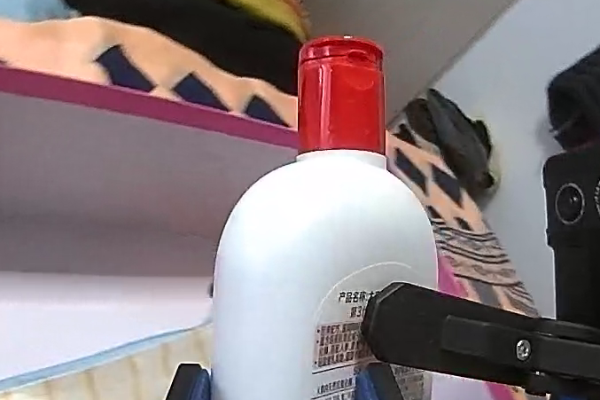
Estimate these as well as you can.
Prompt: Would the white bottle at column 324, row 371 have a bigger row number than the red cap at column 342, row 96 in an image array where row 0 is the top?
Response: Yes.

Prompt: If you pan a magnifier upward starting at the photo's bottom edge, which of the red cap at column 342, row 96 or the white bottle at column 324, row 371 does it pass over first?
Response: The white bottle.

